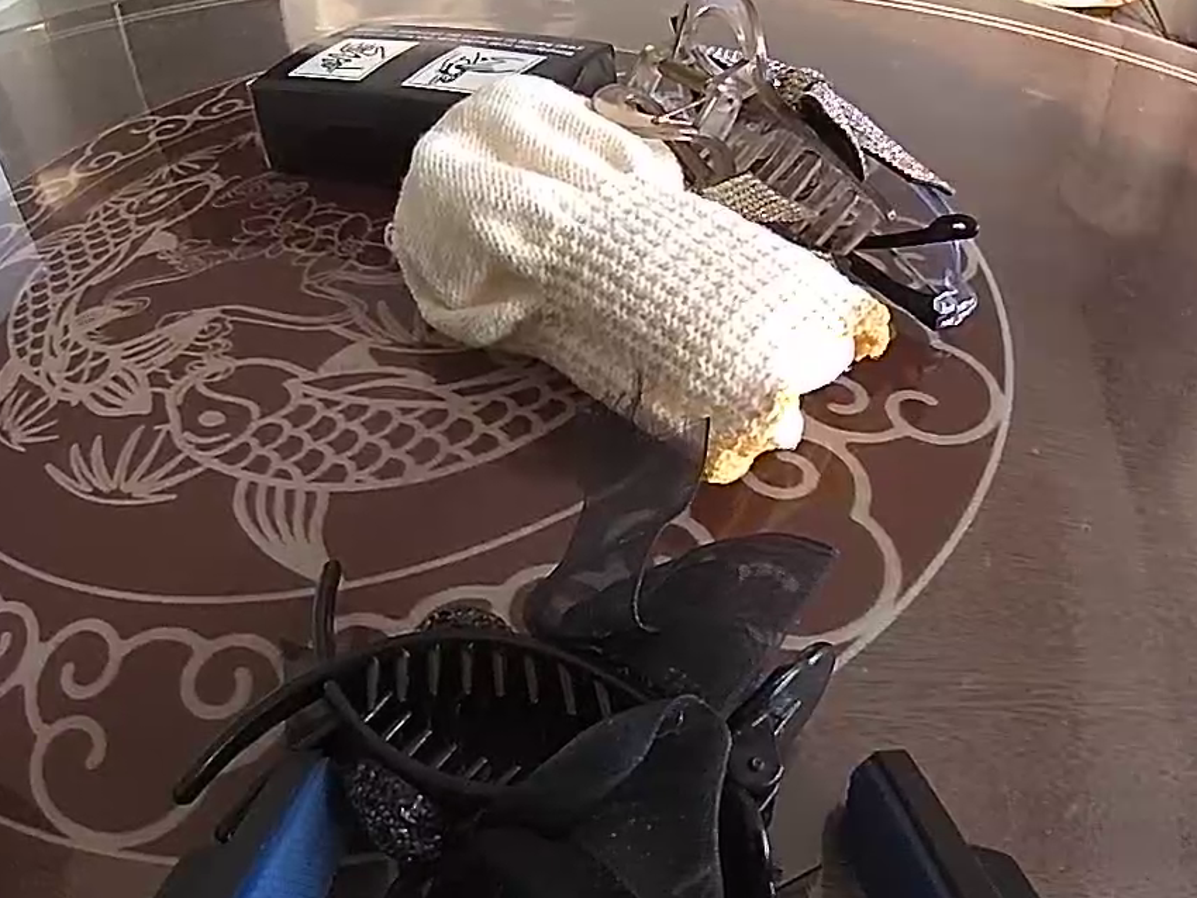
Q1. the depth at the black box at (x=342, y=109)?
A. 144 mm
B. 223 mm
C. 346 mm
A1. B.

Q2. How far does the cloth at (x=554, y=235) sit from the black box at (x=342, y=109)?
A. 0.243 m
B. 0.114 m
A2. B.

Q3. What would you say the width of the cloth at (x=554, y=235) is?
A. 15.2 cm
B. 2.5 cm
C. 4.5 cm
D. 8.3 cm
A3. C.

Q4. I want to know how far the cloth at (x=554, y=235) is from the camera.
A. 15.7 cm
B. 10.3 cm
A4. A.

